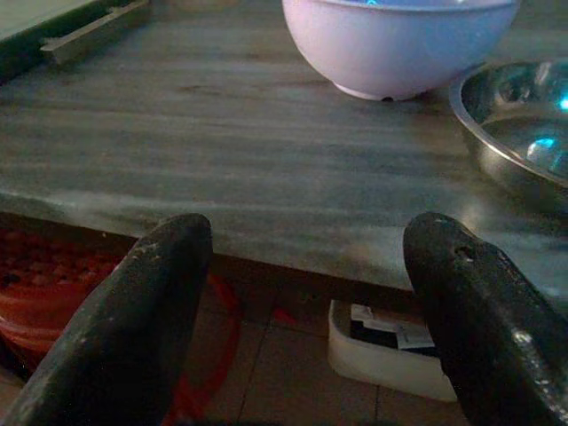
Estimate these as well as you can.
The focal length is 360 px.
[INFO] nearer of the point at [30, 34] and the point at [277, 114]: the point at [277, 114]
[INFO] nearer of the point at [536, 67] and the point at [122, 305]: the point at [122, 305]
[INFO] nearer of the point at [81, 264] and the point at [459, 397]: the point at [459, 397]
